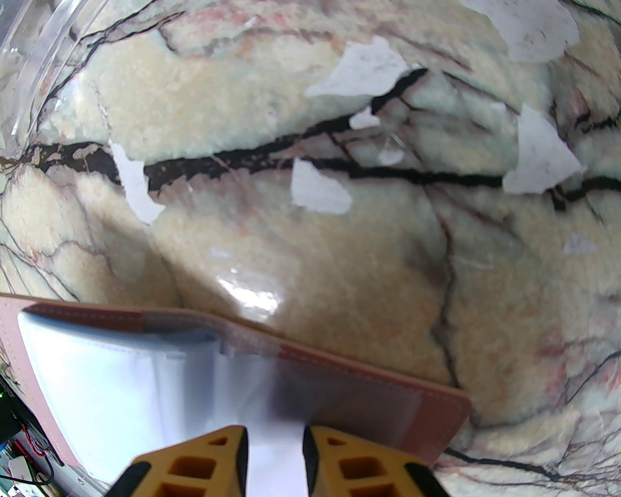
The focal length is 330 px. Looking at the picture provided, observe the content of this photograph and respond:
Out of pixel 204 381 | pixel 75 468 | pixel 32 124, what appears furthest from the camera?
pixel 75 468

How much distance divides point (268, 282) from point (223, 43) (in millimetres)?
65

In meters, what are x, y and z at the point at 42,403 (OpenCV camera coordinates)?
(-0.094, 0.060, 0.089)

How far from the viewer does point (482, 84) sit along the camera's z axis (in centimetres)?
5.3

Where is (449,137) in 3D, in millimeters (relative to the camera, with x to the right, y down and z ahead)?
(37, -25, 60)

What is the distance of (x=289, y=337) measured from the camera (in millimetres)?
87

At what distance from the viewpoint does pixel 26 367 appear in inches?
3.26

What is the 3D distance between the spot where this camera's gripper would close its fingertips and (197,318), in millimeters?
40

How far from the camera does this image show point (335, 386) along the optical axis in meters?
0.082

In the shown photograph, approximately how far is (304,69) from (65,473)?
0.485 meters

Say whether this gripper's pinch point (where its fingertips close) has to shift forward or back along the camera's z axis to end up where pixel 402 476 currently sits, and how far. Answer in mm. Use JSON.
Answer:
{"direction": "back", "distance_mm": 37}

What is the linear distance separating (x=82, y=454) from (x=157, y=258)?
0.098 metres

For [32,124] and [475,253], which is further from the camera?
[32,124]

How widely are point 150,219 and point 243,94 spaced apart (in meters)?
0.046

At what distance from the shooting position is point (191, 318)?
9.0cm

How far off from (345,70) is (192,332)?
0.257 ft

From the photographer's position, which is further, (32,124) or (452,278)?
(32,124)

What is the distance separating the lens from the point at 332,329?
0.269 feet

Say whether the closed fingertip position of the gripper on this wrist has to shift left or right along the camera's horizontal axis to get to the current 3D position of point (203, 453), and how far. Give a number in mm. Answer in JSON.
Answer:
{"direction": "left", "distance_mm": 21}

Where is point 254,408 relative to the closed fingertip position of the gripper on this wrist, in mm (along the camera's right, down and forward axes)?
(-10, -1, 1)

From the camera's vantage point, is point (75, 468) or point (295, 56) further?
point (75, 468)

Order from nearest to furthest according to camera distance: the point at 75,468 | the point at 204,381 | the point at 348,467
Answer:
the point at 348,467 → the point at 204,381 → the point at 75,468

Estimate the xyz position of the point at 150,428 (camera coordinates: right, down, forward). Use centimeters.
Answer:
(-4.2, 5.8, 8.7)

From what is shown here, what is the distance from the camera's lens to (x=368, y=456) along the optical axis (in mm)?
63

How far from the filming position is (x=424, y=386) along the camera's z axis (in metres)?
0.075

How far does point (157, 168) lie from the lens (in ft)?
0.288

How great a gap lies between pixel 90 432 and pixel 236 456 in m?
0.066
